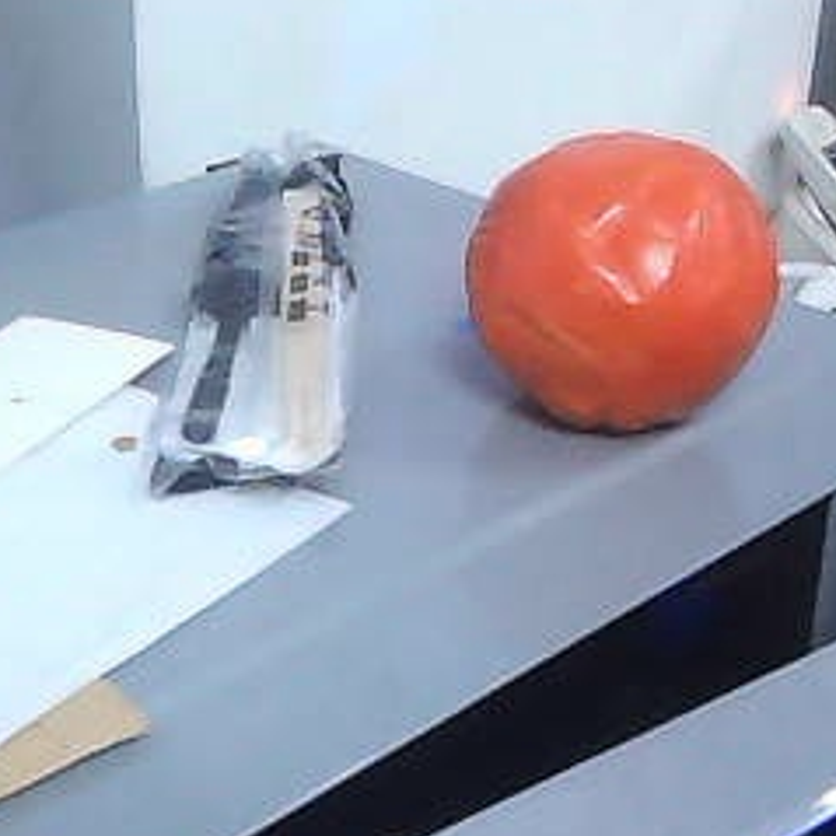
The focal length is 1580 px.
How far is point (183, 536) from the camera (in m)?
0.36
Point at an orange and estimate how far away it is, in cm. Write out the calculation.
Location: (624, 274)
Endpoints: (466, 281), (781, 281)
Size in the image = 781 - 466 = 315 px
Physical size: about 7.5 cm
Distance = focal length * physical size / size in the image = 1580 * 7.5 / 315 = 37.6 cm
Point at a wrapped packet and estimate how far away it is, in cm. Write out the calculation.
Location: (260, 313)
Endpoints: (187, 318), (351, 329)
Size in the image = sqrt((351 - 187)^2 + (329 - 318)^2) = 164 px
Physical size: about 4.9 cm
Distance = focal length * physical size / size in the image = 1580 * 4.9 / 164 = 47.2 cm
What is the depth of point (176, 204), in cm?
56.0
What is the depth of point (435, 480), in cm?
38.7
